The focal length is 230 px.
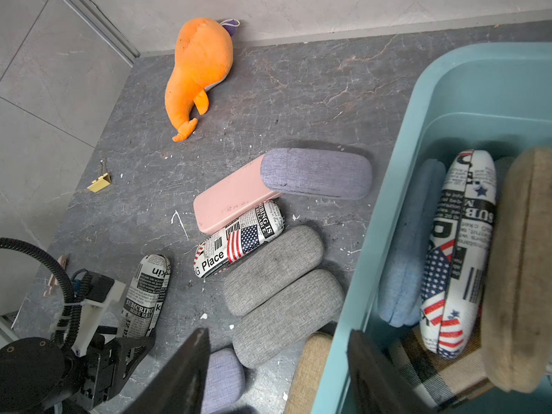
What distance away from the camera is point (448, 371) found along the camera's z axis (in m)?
0.20

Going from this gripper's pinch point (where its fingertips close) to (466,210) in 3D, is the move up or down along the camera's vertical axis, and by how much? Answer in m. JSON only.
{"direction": "up", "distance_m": 0.048}

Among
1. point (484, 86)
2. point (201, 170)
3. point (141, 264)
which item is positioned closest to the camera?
point (484, 86)

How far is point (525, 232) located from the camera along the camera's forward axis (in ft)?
0.49

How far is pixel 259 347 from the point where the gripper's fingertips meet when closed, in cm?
23.3

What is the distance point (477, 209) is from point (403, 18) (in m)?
0.39

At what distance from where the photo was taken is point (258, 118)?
1.471ft

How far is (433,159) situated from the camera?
0.23 metres

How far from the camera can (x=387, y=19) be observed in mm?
407

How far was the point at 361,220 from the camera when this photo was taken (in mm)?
328

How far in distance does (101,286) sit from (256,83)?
416 mm

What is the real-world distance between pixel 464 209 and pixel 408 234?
4.7 centimetres

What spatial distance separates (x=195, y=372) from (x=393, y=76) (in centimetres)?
44.4

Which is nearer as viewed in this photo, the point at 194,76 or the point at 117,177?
the point at 194,76

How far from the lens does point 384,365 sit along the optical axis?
0.07m

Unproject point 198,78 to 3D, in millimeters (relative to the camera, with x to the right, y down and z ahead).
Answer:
(-154, -241, 469)

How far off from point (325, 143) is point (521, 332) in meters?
0.30

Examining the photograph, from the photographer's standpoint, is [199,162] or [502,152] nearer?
[502,152]

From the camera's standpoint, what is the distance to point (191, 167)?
47.5 centimetres

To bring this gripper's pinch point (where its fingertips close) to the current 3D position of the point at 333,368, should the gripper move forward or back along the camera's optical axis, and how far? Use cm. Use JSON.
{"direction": "forward", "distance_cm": 4.6}

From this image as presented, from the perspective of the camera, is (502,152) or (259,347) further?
(259,347)

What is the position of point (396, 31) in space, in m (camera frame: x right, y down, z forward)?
(0.210, -0.284, 0.399)

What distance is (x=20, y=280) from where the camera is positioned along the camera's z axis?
58.3cm

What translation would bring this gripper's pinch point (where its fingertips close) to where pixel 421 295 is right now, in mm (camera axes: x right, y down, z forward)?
(118, 17, 93)

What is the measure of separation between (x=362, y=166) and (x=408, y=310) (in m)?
0.18

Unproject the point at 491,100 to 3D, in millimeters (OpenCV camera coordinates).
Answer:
(171, -79, 181)

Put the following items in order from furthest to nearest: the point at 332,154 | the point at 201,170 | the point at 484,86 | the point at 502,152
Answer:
the point at 201,170, the point at 332,154, the point at 502,152, the point at 484,86
